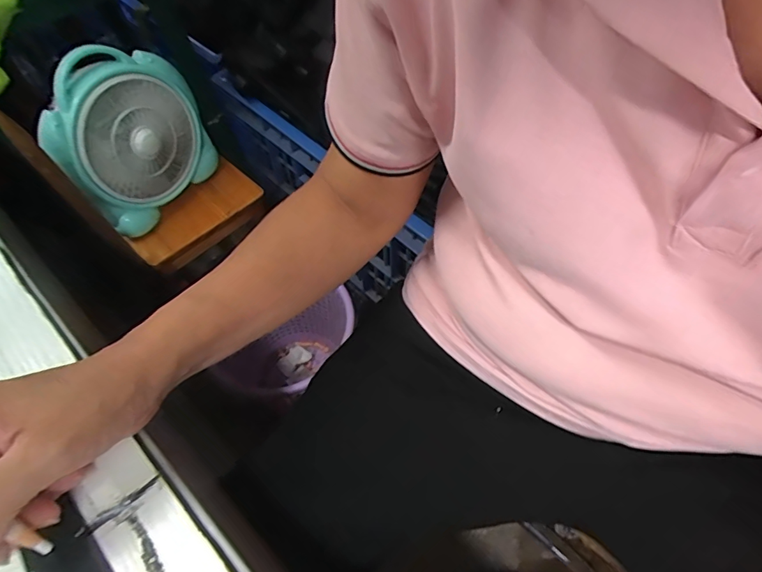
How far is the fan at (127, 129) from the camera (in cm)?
71.5
